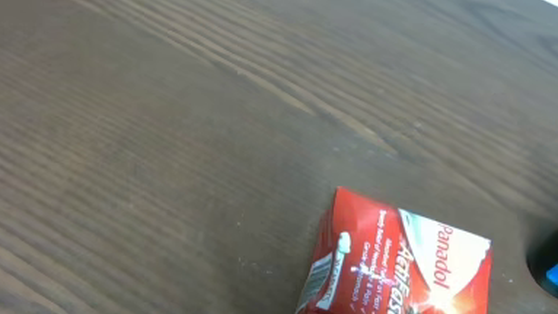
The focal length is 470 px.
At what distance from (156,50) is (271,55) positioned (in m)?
0.08

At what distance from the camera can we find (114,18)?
345mm

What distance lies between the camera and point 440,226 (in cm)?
23.1

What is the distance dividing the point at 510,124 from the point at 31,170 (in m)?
0.32

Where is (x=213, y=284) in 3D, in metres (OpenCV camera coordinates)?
(-0.031, 0.061, 0.226)

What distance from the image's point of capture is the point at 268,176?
0.904ft

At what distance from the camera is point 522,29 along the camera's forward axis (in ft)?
1.51

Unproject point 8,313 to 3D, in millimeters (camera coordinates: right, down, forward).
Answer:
(-111, 65, 203)

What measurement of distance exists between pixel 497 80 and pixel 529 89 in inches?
1.22

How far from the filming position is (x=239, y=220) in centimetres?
25.2

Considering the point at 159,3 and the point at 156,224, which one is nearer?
the point at 156,224

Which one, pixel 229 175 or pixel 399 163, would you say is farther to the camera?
pixel 399 163

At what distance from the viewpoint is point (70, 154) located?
0.26m

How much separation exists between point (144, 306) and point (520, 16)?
46.2 centimetres

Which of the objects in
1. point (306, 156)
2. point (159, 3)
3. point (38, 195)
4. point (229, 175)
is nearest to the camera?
point (38, 195)

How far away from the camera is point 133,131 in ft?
0.92

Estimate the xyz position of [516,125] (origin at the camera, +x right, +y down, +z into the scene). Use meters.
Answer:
(0.185, -0.025, 0.352)

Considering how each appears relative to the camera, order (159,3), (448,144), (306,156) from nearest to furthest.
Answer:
(306,156), (448,144), (159,3)

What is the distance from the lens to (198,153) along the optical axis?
278 mm

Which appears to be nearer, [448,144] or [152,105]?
[152,105]

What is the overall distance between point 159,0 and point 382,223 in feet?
0.81

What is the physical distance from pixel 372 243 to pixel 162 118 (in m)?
0.15

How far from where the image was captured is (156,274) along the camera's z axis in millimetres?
225
